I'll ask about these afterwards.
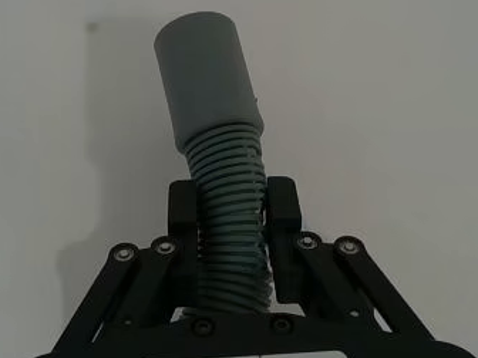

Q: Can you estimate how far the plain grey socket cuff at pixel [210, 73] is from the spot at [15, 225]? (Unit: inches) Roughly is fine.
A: 3 inches or so.
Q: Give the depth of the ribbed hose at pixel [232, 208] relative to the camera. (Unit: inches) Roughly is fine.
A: I'd say 6 inches.
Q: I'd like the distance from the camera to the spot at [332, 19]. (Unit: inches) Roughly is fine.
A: About 9 inches from the camera.
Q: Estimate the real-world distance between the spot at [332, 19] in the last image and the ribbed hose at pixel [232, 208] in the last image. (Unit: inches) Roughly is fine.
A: ~4 inches
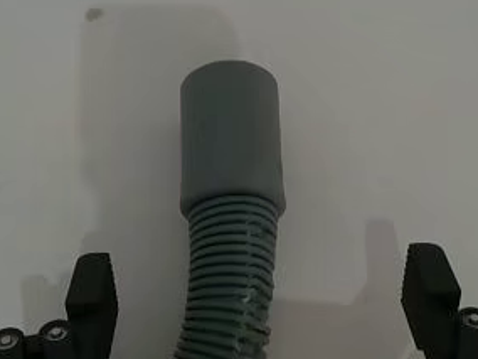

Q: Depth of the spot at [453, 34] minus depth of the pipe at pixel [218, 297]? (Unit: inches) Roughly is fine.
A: 2 inches behind.
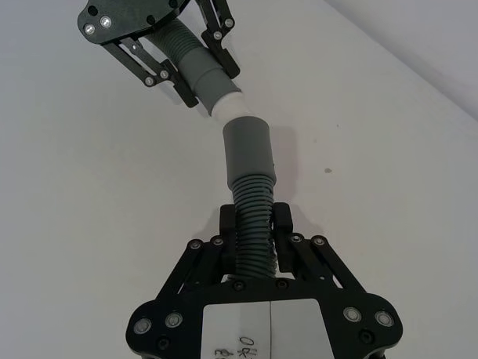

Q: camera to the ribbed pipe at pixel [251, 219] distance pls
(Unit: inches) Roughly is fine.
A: Close to 7 inches.
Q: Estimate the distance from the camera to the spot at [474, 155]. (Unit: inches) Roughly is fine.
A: It's about 10 inches away.
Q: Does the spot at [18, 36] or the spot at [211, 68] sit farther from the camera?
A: That would be the spot at [18, 36].
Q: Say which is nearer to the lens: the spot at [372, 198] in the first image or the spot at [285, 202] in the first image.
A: The spot at [285, 202] in the first image is nearer.
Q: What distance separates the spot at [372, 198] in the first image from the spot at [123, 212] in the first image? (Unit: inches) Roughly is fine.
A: 3 inches or so.
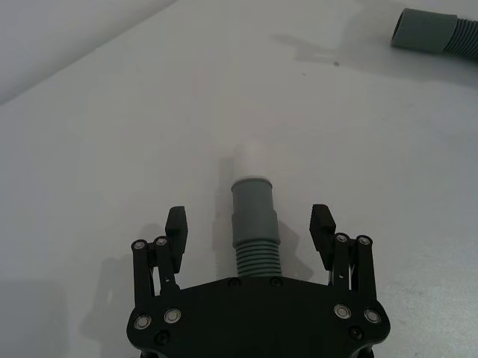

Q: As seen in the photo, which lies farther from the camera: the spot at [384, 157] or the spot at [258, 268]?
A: That's the spot at [384, 157].
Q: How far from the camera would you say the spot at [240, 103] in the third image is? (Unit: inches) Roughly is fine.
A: I'd estimate 8 inches.
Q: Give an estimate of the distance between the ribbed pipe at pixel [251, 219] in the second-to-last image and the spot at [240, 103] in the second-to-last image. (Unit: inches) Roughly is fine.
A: Estimated: 3 inches.
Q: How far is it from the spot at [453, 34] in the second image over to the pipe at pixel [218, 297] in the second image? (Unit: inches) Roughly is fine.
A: Around 5 inches, point to point.
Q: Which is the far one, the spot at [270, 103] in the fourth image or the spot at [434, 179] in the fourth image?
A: I'd go with the spot at [270, 103] in the fourth image.
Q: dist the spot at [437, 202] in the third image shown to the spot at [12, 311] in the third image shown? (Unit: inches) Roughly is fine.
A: About 12 inches apart.
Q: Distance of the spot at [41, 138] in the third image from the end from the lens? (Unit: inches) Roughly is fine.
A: The depth is 8 inches.
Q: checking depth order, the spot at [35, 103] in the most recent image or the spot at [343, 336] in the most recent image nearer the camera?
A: Closer: the spot at [343, 336] in the most recent image
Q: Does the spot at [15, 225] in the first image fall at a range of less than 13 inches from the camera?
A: yes
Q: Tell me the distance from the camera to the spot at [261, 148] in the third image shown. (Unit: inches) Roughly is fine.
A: Close to 7 inches.
